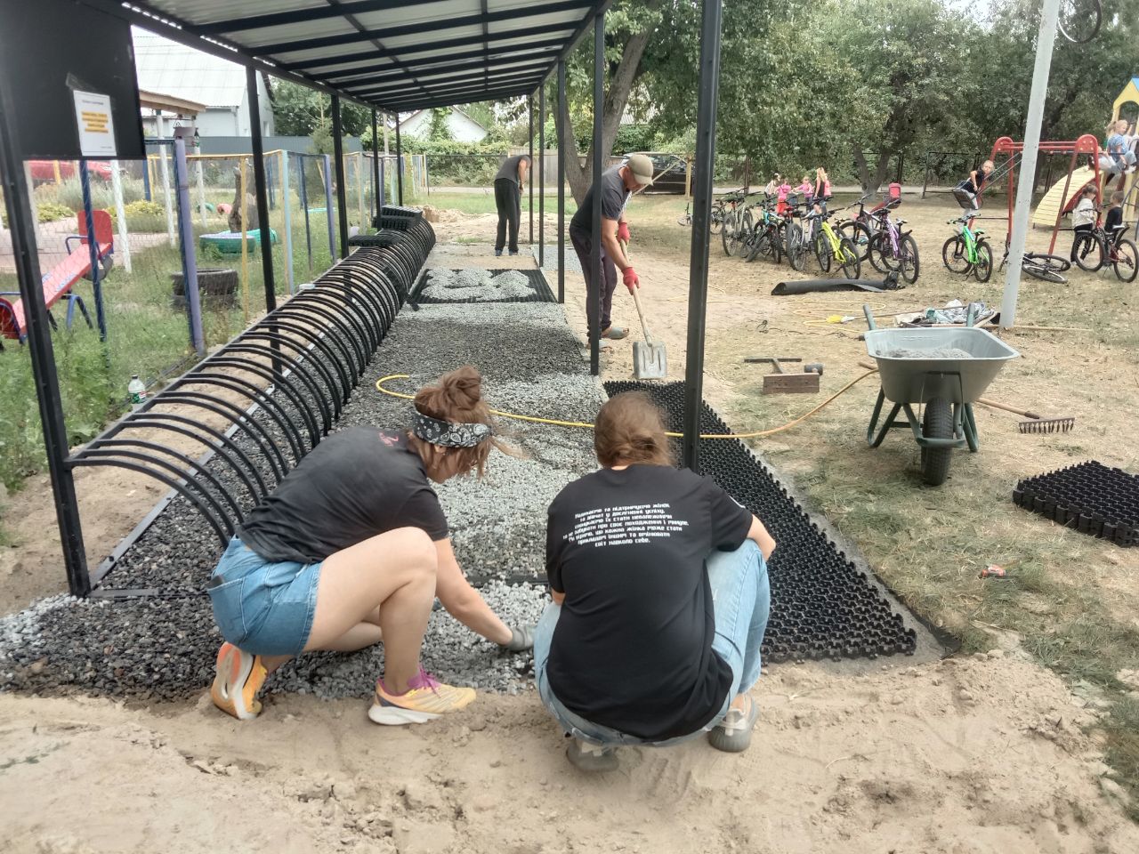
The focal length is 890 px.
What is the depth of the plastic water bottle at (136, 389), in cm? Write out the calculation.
Endpoints: (133, 374), (138, 408)
Physical span ≈ 24.1 cm
Span in the image = √((138 - 133)² + (408 - 374)²) = 34 px
Depth = focal length · physical span / span in the image = 890 · 24.1 / 34 = 630.9 cm
